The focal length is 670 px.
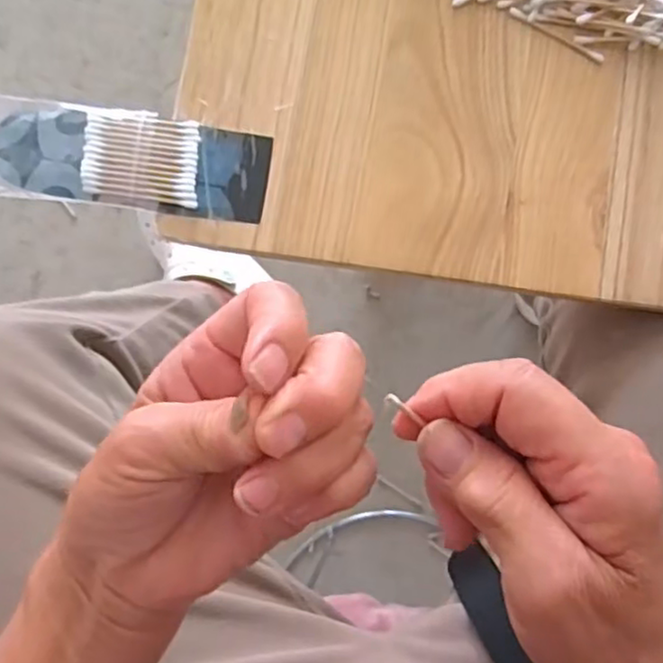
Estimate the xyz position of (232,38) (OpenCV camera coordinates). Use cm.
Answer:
(-6.4, -19.7, 47.0)

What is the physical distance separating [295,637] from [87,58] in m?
0.91

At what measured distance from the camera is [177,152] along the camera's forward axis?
0.45m

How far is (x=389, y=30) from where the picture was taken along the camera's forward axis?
46.3 cm

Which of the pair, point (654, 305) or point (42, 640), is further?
point (654, 305)

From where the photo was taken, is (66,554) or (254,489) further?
(66,554)

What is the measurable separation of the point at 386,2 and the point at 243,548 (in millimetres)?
380

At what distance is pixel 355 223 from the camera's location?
1.459ft

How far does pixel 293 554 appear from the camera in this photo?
90.8 cm

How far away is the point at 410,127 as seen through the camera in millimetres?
450

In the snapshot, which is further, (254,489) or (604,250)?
(604,250)

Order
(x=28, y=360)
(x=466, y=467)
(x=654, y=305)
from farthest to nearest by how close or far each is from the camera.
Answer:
(x=28, y=360) > (x=654, y=305) > (x=466, y=467)

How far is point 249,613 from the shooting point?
1.388ft

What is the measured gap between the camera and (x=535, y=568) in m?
0.19

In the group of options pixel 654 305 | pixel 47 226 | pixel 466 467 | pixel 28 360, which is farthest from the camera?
pixel 47 226

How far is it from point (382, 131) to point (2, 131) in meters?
0.25

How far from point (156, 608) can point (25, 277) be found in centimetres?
83.3

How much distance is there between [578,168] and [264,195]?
20.8cm

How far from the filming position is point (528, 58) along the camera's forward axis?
45.1 cm

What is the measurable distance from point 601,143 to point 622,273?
0.09 metres

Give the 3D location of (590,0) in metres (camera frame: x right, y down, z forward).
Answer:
(0.175, -0.222, 0.445)

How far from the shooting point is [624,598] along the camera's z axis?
184mm

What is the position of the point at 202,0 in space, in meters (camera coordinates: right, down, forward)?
(-0.084, -0.222, 0.473)
